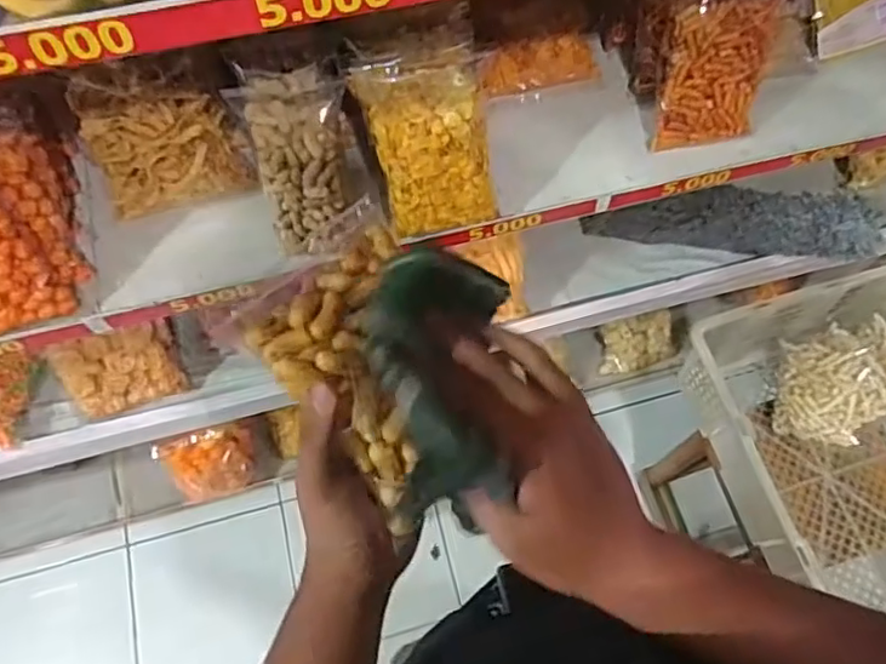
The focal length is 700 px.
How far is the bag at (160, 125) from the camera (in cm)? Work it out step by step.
Endpoints: (84, 149), (230, 112)
Real size ~ 13.6 cm
Size in pixels = sqrt((230 - 84)**2 + (149 - 112)**2) = 151 px
Depth = focal length * real size / size in pixels = 700 * 13.6 / 151 = 63.0 cm
